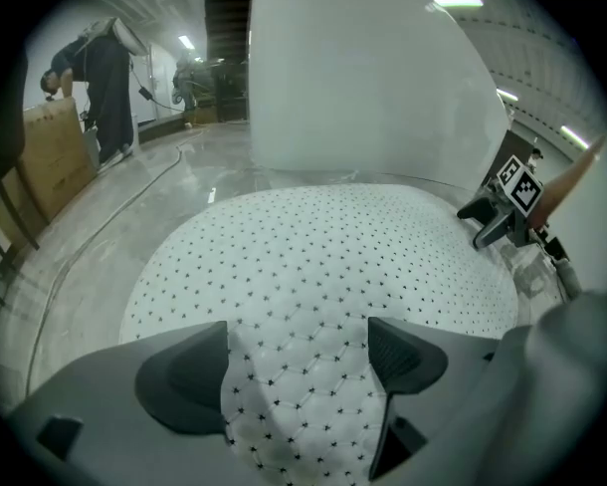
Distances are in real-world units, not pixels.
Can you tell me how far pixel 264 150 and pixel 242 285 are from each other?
0.300 m

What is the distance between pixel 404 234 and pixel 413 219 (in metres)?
0.065

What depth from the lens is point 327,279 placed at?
0.444ft

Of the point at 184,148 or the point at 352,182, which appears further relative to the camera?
the point at 184,148

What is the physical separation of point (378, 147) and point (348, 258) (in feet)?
1.157

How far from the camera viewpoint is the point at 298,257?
150 millimetres

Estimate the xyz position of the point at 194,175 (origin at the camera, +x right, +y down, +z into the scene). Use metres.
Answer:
(-0.253, -0.159, 0.288)

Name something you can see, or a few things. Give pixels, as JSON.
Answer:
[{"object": "cardboard box", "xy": [53, 151]}]

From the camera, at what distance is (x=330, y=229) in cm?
18.5

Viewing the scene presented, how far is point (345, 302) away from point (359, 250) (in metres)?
0.067

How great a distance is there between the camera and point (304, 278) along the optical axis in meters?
0.134

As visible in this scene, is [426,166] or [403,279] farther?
[426,166]

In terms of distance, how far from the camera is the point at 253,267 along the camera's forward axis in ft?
0.446

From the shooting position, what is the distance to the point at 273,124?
0.254m

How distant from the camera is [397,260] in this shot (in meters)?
0.160

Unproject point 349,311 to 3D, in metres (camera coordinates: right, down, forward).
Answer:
(0.039, 0.057, 0.115)

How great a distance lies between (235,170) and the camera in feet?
1.013

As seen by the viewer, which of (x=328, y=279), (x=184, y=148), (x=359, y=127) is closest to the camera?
(x=328, y=279)
